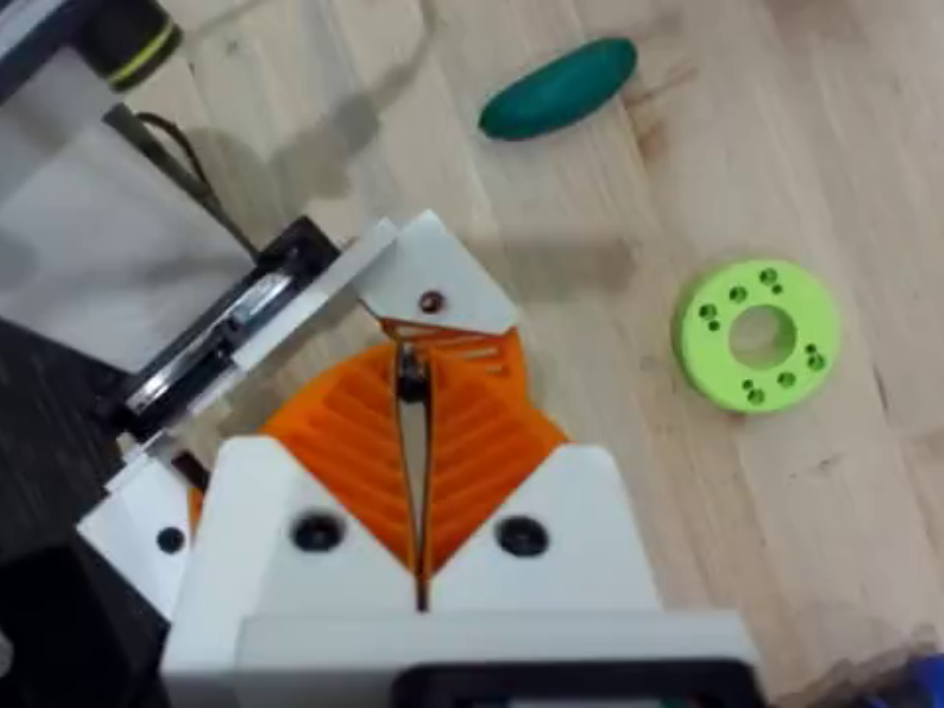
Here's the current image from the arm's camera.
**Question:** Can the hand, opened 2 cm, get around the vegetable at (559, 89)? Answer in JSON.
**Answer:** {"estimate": false}

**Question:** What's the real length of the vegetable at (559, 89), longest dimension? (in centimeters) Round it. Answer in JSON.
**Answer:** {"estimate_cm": 9}

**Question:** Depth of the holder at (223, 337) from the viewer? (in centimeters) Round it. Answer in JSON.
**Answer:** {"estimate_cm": 24}

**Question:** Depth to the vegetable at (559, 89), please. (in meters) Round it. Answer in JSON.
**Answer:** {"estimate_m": 0.39}

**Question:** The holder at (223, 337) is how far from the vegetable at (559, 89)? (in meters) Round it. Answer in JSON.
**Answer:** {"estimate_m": 0.24}

